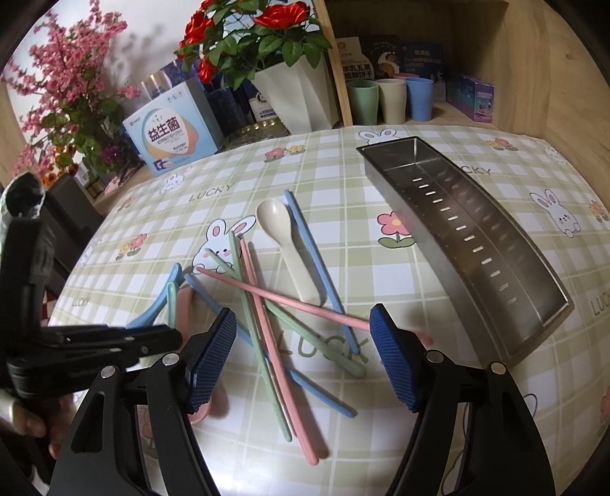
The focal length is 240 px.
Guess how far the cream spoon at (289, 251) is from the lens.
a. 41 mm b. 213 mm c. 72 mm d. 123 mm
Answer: b.
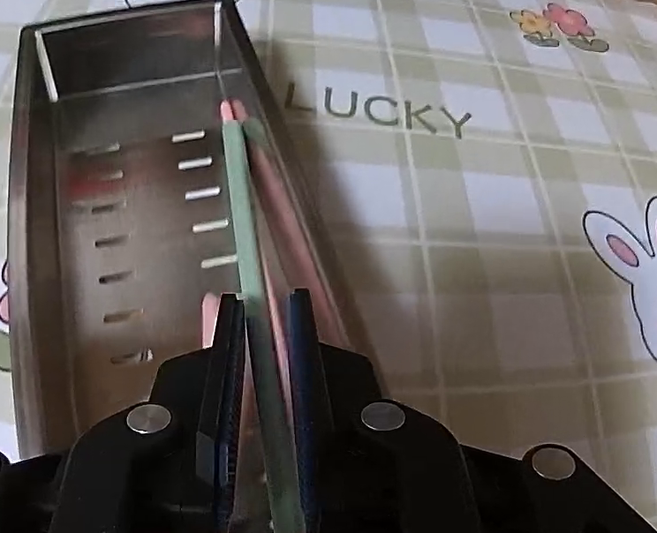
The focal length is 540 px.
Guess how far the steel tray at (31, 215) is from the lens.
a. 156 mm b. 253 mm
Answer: a.
